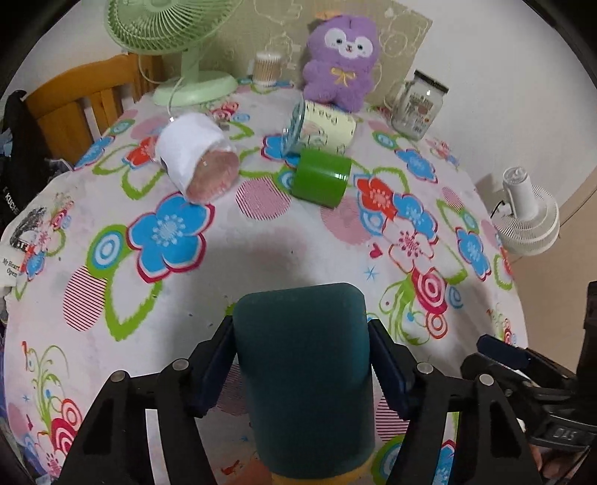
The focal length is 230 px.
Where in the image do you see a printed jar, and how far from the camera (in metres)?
[321, 127], 0.214 metres

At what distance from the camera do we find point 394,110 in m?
0.355

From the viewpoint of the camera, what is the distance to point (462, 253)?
24.9 cm

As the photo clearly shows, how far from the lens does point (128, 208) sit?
181 millimetres

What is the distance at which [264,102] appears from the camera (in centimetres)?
32.8

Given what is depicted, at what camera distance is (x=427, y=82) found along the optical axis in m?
0.266

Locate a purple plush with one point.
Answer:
(340, 63)

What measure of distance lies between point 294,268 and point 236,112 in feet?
0.913

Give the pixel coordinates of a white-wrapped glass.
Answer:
[194,160]

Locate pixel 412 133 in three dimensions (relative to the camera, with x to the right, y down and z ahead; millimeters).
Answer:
(220, -250, 361)

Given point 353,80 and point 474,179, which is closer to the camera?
point 353,80

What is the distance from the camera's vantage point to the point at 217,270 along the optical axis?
174 mm

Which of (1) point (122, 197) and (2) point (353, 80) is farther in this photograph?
(2) point (353, 80)

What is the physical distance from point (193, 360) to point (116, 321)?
117 mm

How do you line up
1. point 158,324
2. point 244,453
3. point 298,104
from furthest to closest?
point 298,104 → point 158,324 → point 244,453

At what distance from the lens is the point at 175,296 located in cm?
15.6

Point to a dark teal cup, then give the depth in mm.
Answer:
(304, 366), 87 mm

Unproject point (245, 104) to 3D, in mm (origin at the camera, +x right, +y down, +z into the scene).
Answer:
(-93, -262, 314)

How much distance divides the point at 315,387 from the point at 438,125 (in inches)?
26.71

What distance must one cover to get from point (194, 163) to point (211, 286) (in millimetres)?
96

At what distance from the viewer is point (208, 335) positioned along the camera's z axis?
149mm

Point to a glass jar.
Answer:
[418, 108]

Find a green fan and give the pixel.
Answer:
[175,45]
